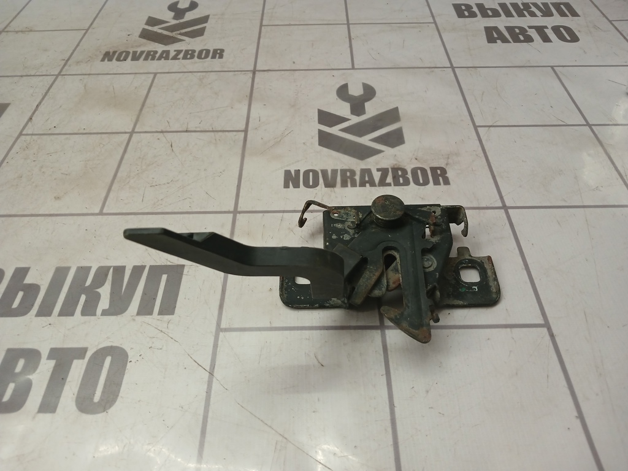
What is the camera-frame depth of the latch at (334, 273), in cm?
30.0
